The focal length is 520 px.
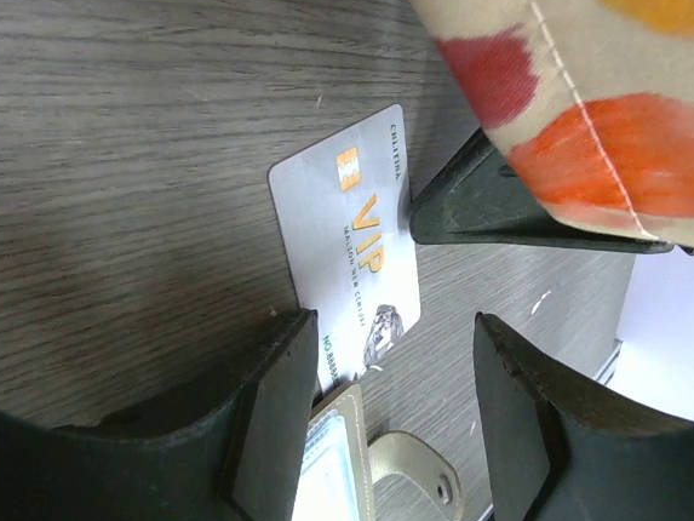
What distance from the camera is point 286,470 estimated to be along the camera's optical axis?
113 millimetres

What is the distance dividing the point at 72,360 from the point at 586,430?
0.093 meters

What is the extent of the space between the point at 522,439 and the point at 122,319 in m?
0.081

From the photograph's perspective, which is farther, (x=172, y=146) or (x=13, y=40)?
(x=172, y=146)

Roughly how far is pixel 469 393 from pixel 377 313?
0.373ft

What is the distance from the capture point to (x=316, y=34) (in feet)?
0.417

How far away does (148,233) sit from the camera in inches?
4.33

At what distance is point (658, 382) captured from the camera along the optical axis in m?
0.577

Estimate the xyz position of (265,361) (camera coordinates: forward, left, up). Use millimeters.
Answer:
(103, 15, -19)

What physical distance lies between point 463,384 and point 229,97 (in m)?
0.191

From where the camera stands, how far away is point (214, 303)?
0.418 ft

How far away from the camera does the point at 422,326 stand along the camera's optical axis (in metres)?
0.208

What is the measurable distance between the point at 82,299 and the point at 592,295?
40.7 cm

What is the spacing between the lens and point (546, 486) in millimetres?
70

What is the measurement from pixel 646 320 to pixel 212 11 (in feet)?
1.962

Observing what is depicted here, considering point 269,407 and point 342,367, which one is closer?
point 269,407

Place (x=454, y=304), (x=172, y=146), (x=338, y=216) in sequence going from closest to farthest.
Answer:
(x=172, y=146)
(x=338, y=216)
(x=454, y=304)

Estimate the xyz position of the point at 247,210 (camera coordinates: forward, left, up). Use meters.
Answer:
(0.127, 0.023, 0.012)

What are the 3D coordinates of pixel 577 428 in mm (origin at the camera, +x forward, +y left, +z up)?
(61, -28, -20)

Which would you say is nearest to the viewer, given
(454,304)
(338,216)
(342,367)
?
(338,216)

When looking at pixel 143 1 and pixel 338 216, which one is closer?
pixel 143 1

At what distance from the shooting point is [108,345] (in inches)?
4.35

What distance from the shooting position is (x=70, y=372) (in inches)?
4.18
